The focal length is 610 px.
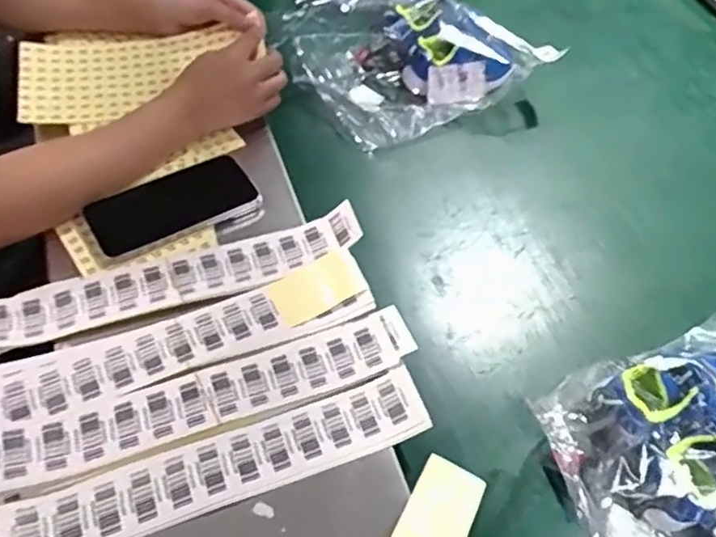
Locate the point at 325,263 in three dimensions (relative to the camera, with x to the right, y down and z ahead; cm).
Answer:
(-3.0, -0.5, 57.4)

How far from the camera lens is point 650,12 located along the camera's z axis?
942mm

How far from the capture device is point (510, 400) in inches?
22.03

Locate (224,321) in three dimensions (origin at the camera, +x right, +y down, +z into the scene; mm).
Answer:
(-118, 47, 547)

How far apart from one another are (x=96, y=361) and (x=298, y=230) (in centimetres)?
21.3

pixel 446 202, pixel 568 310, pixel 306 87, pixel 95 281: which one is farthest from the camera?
pixel 306 87

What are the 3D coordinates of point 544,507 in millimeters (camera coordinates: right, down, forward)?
(155, 199, 496)

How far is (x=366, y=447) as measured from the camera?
0.49m

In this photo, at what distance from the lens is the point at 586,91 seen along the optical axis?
0.77m

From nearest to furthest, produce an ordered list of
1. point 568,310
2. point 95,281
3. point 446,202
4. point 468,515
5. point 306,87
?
1. point 468,515
2. point 95,281
3. point 568,310
4. point 446,202
5. point 306,87

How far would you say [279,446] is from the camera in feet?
1.61

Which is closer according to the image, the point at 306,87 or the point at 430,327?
the point at 430,327

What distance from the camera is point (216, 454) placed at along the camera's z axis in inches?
18.84

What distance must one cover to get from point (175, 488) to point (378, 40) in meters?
0.60

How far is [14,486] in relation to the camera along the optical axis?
45.2cm

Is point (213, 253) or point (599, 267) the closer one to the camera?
point (213, 253)

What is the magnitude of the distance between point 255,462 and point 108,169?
33.2 centimetres

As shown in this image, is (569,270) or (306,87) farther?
(306,87)

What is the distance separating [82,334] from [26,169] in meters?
0.17

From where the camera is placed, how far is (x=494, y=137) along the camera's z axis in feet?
2.50

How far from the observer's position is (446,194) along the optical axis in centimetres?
69.3

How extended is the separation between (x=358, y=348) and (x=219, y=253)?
16.3 centimetres

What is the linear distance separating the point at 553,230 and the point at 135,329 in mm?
449
